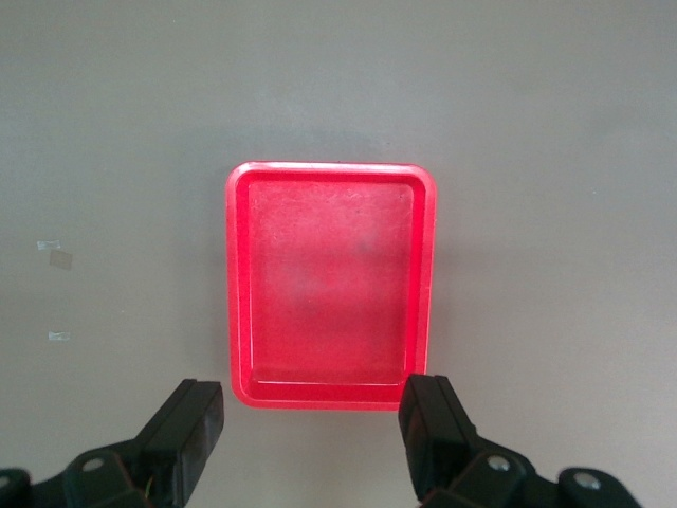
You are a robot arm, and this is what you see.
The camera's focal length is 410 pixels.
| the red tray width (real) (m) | 0.26 |
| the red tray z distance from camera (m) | 0.55 |
